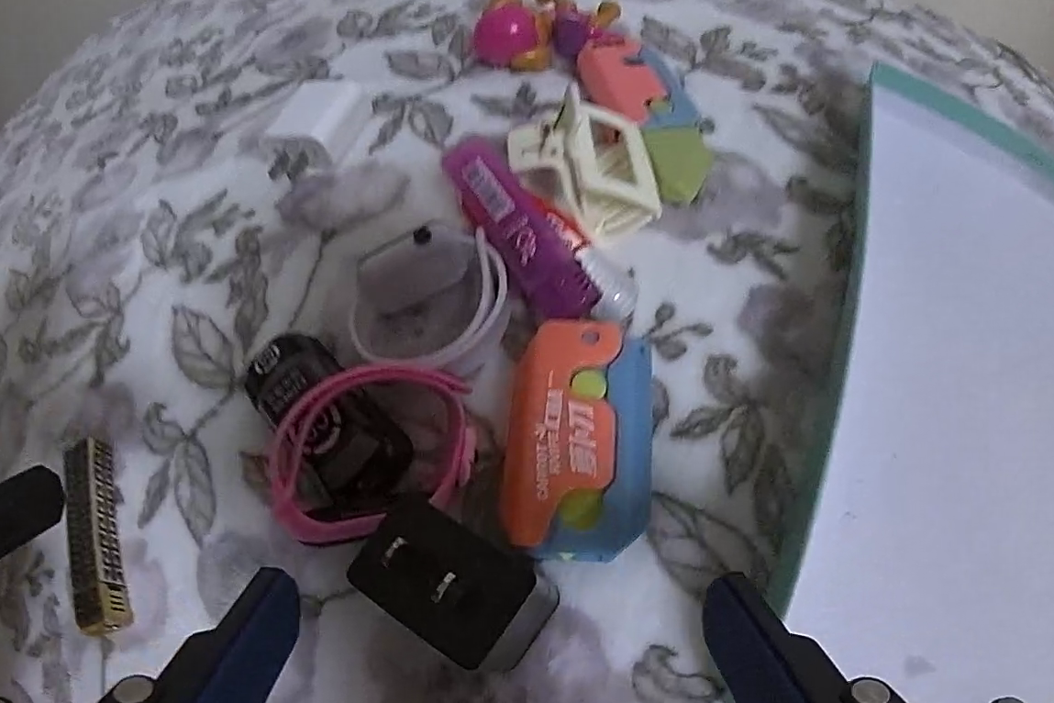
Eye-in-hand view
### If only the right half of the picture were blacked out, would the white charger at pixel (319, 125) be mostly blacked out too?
no

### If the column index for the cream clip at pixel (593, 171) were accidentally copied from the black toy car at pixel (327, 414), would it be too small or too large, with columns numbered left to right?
too small

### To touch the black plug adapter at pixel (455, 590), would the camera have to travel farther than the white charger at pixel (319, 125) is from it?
no

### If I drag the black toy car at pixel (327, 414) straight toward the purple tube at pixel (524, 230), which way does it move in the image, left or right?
right

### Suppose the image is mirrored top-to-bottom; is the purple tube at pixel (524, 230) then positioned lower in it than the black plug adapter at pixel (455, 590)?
yes

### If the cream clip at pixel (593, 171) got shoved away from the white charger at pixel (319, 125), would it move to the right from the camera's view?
yes

